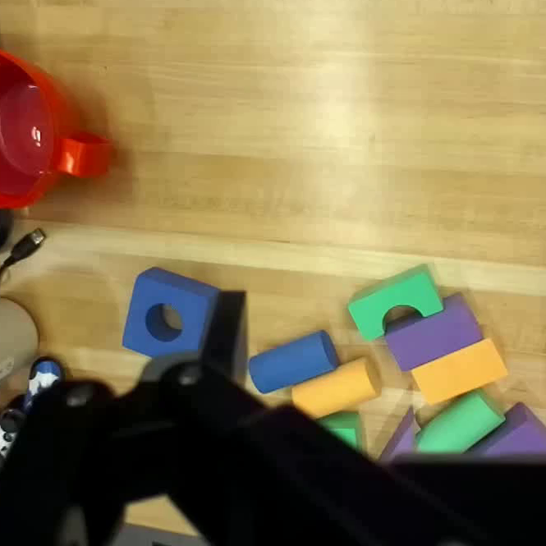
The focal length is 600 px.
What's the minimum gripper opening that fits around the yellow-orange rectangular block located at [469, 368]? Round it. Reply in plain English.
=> I'd say 0.03 meters.
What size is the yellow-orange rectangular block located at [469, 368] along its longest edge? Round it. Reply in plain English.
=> Somewhere around 0.07 meters.
